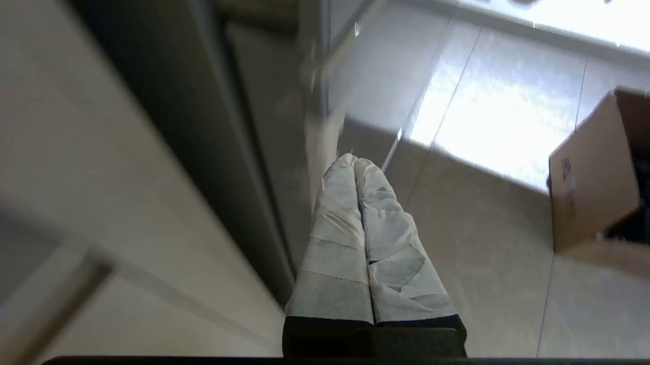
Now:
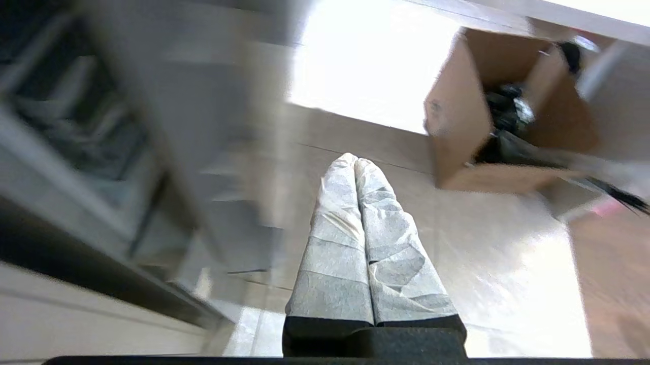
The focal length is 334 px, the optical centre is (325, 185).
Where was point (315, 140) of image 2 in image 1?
[426, 180]
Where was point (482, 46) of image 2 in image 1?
[633, 110]
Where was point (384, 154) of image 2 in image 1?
[497, 206]
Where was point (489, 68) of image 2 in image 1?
[640, 136]
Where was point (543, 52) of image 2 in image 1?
out of view
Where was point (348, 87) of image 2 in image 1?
[467, 133]
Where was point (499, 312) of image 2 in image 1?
out of view
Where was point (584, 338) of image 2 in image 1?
out of view
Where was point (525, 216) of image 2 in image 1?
out of view
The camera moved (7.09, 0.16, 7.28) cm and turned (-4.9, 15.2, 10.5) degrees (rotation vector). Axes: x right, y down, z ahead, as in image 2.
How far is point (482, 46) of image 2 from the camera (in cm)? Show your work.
Same point in image 1: (633, 110)
Lens distortion: small
Corrected for the turn = (633, 110) rotated by (4.9, -15.2, -10.5) degrees = (487, 55)
Parallax in y = 55 - 46 = 9 px, too small to triangulate
Estimated depth ≈ 135.0 cm
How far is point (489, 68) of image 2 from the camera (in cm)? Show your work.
Same point in image 1: (640, 136)
Lens distortion: small
Corrected for the turn = (640, 136) rotated by (4.9, -15.2, -10.5) degrees = (495, 77)
Parallax in y = 77 - 68 = 9 px, too small to triangulate
Estimated depth ≈ 144.0 cm
